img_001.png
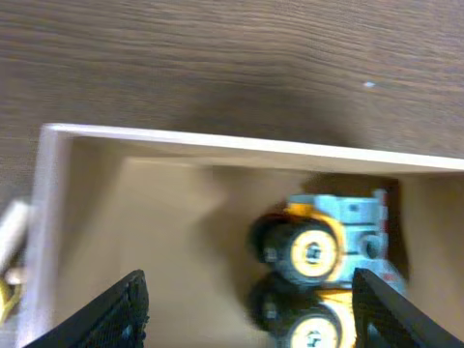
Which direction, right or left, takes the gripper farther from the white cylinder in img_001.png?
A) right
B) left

A

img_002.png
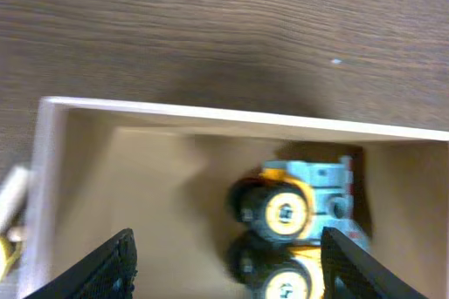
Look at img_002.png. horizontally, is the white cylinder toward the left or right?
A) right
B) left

B

